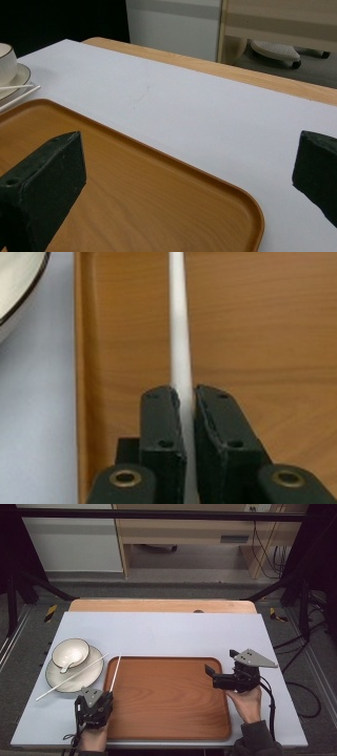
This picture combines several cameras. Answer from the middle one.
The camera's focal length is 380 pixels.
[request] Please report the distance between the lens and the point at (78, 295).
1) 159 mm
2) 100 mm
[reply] 1
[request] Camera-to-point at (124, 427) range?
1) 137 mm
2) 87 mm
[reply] 1
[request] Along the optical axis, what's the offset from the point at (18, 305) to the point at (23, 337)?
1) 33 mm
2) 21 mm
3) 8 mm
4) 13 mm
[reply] 1
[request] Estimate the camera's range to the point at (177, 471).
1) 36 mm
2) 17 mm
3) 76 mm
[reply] 3
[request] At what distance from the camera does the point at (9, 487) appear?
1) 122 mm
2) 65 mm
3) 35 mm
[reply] 1
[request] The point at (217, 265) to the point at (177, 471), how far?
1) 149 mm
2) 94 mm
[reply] 1
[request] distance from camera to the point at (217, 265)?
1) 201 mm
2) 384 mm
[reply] 1
